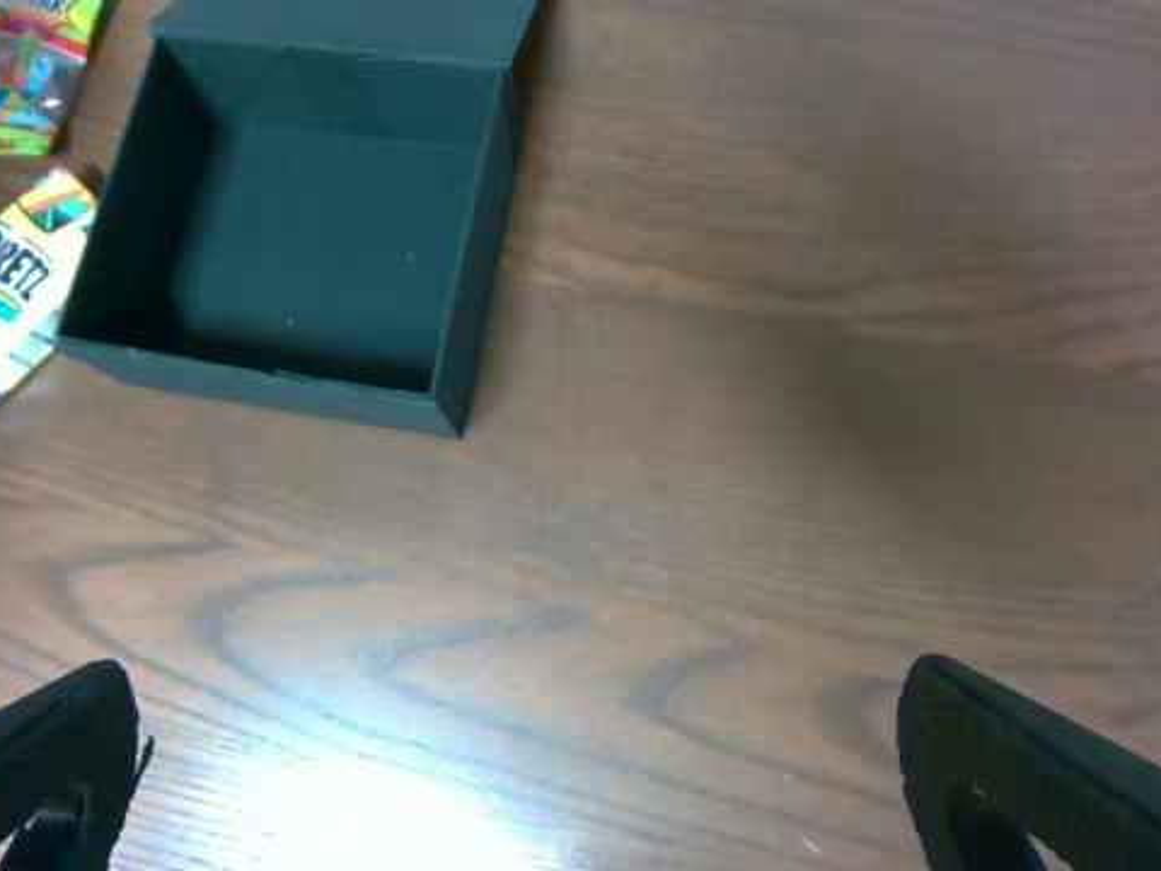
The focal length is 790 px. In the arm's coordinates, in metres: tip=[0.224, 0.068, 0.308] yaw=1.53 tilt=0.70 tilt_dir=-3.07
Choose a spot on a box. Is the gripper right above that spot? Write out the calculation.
Box: pixel (289, 267)
Going straight down, the gripper lands at: (564, 664)
Offset right in the image ≈ -0.160 m
Offset up in the image ≈ 0.226 m
Image right, in the arm's axes = (cos(yaw), sin(yaw)) = (cos(1.53), sin(1.53)) = (0.041, 0.999)
Image up, in the arm's axes = (-sin(yaw), cos(yaw)) = (-0.999, 0.041)
Move = offset right × image right + offset up × image up = -0.160 × (0.041, 0.999) + 0.226 × (-0.999, 0.041) = (-0.232, -0.151) m
Target = tip + move = (0.224, 0.068) + (-0.232, -0.151) = (-0.008, -0.083) m
Distance to move = √((-0.232)² + (-0.151)²) = 0.277 m
Lined up (within 0.02 m)? 0.277 ≥ 0.02, so no
